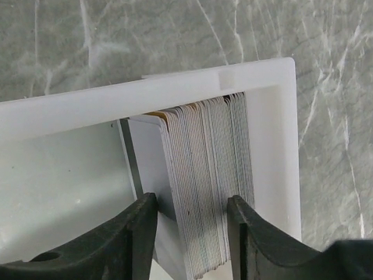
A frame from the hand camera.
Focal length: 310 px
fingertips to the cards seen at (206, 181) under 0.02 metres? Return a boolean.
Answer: True
